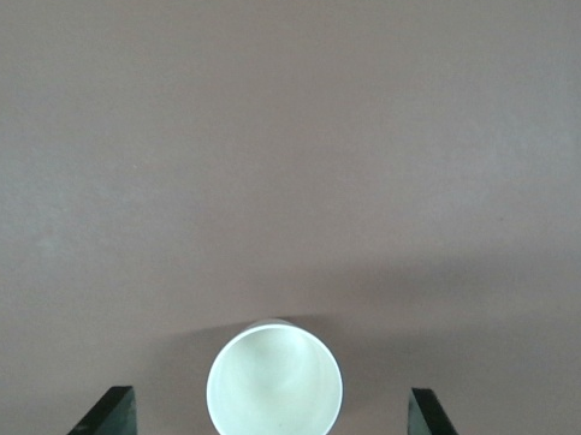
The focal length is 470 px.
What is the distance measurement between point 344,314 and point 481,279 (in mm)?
114

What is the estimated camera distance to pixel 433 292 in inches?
14.10

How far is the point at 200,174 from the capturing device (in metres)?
0.344

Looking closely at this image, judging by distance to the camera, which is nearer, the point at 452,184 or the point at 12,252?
the point at 12,252

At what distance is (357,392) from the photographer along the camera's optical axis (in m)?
0.348

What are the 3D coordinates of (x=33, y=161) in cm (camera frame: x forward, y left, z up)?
(33.2, 18.1, 3.9)

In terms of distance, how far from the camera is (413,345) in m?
0.354

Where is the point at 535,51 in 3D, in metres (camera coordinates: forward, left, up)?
(0.378, -0.200, 0.136)

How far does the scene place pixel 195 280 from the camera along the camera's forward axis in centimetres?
33.9

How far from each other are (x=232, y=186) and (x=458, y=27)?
220mm

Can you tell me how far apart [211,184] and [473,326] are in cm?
23.1

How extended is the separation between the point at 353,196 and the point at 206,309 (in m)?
0.138

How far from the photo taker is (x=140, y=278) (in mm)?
335

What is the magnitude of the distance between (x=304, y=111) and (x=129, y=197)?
0.471 ft

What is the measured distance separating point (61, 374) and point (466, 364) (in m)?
0.301

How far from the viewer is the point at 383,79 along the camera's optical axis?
362 mm

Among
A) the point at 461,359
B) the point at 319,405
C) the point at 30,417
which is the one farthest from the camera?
the point at 461,359

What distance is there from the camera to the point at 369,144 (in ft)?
1.177

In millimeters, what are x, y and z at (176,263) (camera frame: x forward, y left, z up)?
(338, 82, -34)

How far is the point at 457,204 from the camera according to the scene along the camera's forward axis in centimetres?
36.4

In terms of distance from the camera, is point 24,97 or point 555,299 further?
point 555,299

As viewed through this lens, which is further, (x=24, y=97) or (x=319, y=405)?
(x=24, y=97)

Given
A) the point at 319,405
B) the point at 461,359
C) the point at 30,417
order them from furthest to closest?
1. the point at 461,359
2. the point at 30,417
3. the point at 319,405
